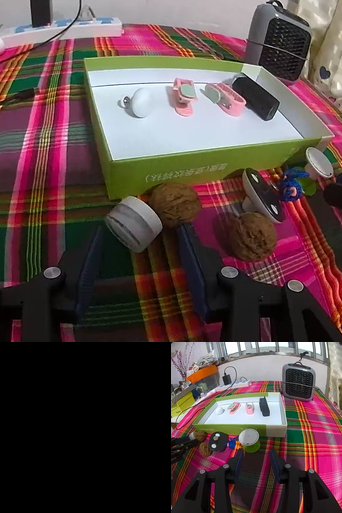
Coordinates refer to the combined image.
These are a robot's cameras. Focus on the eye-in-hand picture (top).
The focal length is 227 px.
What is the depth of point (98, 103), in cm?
20.7
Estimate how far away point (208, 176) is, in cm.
14.9
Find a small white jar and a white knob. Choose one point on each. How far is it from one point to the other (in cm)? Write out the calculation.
Small white jar: at (134, 223), depth ≈ 10.8 cm
White knob: at (142, 102), depth ≈ 18.8 cm
Difference across the image ≈ 8.4 cm
Depth difference = 18.8 − 10.8 = 8.0 cm
Total distance = √(difference across the image² + depth difference²) = √(8.4² + 8.0²) = 11.6 cm
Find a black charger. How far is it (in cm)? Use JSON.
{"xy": [42, 11], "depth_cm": 30.5}
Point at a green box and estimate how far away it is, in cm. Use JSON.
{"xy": [199, 168], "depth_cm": 13.9}
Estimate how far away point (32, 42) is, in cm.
32.6
